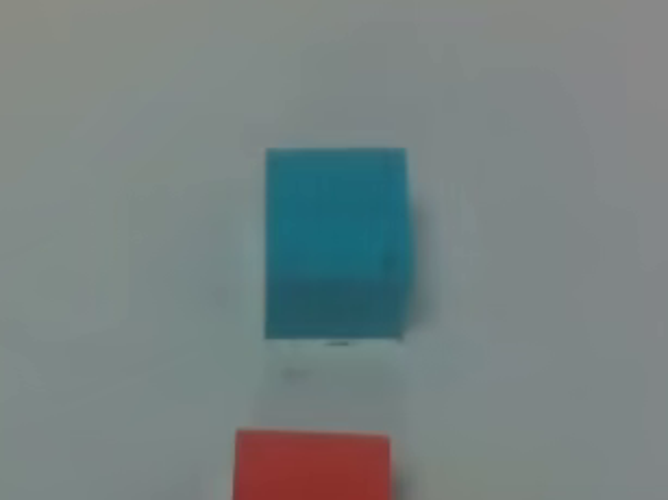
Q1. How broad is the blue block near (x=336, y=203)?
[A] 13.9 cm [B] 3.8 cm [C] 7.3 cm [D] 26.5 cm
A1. B

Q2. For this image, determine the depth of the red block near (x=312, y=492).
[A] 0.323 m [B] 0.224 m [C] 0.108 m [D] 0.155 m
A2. A

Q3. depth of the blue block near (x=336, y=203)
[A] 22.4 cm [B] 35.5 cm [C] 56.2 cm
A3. B

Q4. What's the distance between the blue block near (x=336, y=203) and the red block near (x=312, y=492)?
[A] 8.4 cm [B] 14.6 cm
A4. A

